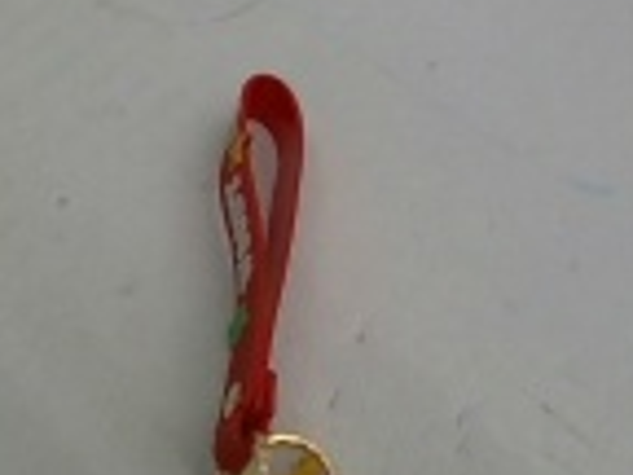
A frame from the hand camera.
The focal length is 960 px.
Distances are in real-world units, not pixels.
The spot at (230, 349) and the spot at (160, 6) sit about 12 centimetres from each other.
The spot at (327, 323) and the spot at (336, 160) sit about 5 centimetres from each other.
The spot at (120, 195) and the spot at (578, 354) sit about 12 centimetres from each other.
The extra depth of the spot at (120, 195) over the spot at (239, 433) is 5 centimetres.
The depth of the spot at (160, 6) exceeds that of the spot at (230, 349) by 7 centimetres.
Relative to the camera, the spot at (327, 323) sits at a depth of 23 centimetres.
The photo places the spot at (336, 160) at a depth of 26 centimetres.
